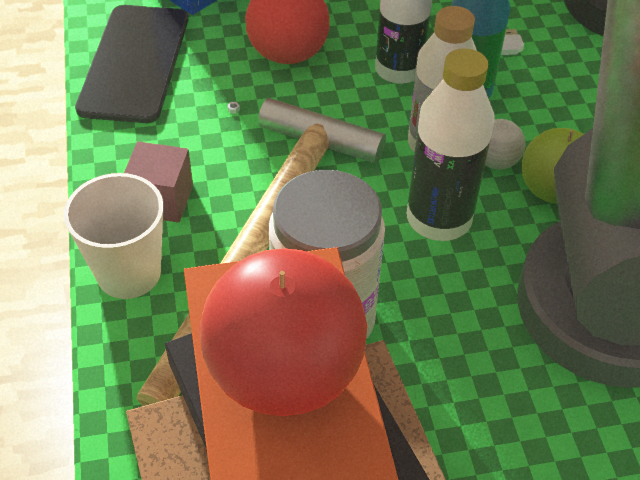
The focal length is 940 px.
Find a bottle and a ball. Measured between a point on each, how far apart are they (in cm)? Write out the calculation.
Bottle: at (451, 149), depth ≈ 68.0 cm
Ball: at (505, 145), depth ≈ 77.9 cm
Difference across the image ≈ 6.0 cm
Depth difference = 77.9 - 68.0 = 9.9 cm
Straight-line distance = √(difference across the image² + depth difference²) = √(6.0² + 9.9²) = 11.6 cm
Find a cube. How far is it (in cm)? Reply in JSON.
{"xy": [164, 174], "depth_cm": 74.3}
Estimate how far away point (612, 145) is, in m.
0.555
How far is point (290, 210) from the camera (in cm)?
61.1
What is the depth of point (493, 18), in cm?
79.0
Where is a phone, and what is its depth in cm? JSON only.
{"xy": [133, 64], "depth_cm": 87.8}
